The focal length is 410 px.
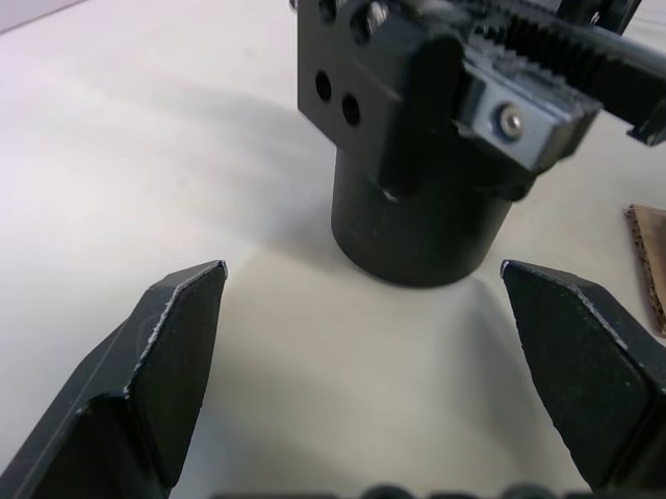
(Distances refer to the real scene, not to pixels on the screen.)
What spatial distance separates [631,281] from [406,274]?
68 millimetres

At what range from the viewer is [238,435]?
8.4 cm

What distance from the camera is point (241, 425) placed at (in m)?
0.085

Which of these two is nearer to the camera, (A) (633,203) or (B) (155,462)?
(B) (155,462)

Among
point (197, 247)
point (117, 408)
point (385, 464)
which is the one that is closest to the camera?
point (117, 408)

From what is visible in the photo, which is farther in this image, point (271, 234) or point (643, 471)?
point (271, 234)

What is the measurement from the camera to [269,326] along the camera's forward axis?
3.97 inches

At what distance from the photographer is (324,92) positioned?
76 millimetres

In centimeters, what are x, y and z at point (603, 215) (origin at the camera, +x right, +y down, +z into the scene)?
(8.8, -1.0, 13.2)

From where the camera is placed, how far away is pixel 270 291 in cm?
10.7

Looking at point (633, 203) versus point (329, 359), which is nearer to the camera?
point (329, 359)

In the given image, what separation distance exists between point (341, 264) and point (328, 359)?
2.8cm

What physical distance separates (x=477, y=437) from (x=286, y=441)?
40mm

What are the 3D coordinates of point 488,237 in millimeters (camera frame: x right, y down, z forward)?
(38, -2, 101)

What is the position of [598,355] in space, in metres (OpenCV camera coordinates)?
(0.043, 0.018, 0.066)

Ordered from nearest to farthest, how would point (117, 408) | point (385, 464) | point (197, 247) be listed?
1. point (117, 408)
2. point (385, 464)
3. point (197, 247)

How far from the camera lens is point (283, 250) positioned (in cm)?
11.6

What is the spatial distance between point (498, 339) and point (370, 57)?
0.244ft

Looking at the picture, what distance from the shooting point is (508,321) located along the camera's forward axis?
0.105 m

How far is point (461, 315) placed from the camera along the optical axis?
0.348ft

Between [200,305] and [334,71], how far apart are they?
1.96 inches

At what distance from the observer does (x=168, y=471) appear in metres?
0.065
